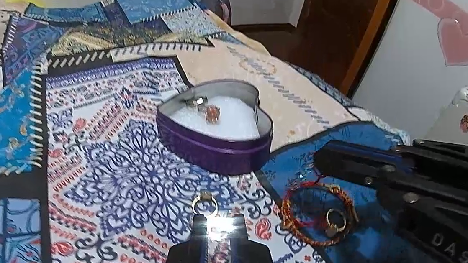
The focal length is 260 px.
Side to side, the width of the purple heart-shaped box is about 9.7 centimeters.
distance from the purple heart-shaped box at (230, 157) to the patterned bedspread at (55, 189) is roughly 13.7 centimeters
